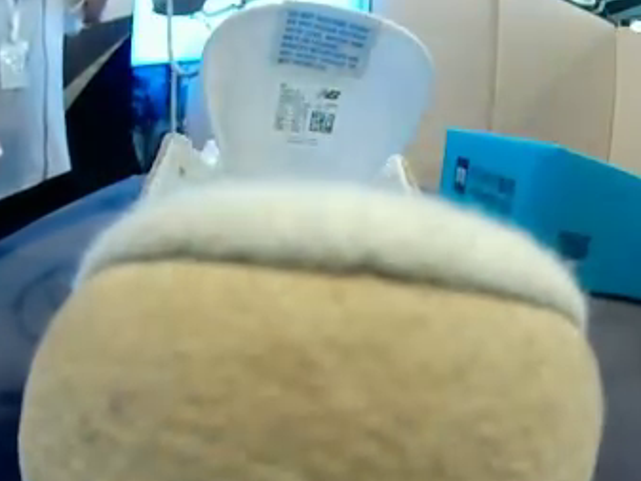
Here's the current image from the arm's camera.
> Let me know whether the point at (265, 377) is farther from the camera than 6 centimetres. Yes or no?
No.
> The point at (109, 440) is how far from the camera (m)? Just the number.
0.035
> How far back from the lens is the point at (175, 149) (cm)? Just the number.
10.1
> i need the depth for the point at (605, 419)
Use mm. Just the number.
171
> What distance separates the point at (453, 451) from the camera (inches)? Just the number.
1.4
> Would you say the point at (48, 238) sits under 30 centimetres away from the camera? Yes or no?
No.
